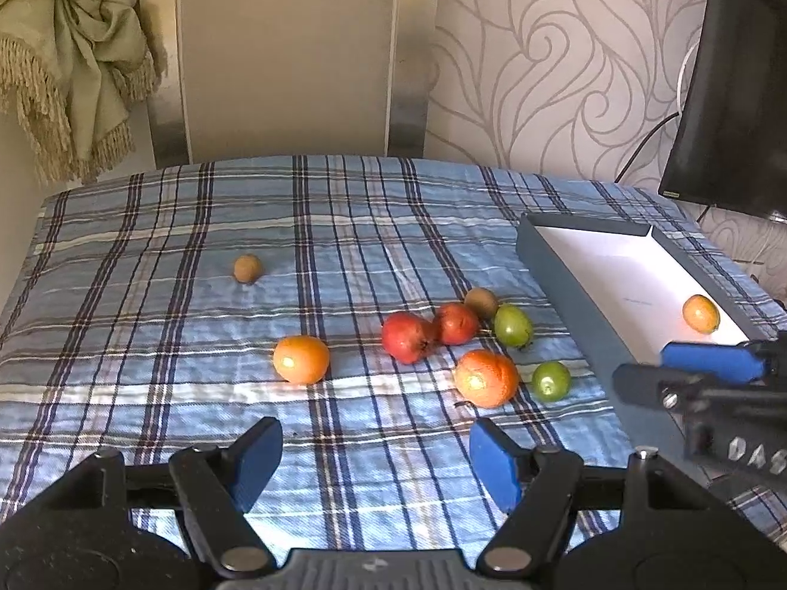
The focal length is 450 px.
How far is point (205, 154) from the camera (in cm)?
57.1
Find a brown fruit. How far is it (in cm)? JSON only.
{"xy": [247, 270], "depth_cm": 34.9}
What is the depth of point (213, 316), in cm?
32.0
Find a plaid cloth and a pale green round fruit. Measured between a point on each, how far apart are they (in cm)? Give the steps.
Plaid cloth: pixel (127, 339), depth ~ 29.4 cm
Pale green round fruit: pixel (512, 326), depth ~ 30.4 cm
Gap in the image plane ~ 28.0 cm
Depth gap = 30.4 - 29.4 = 1.0 cm
Total distance = sqrt(gap in the image plane**2 + depth gap**2) = sqrt(28.0**2 + 1.0**2) = 28.0 cm
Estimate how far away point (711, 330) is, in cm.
32.3
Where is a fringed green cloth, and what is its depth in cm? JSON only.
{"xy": [65, 52], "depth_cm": 32.5}
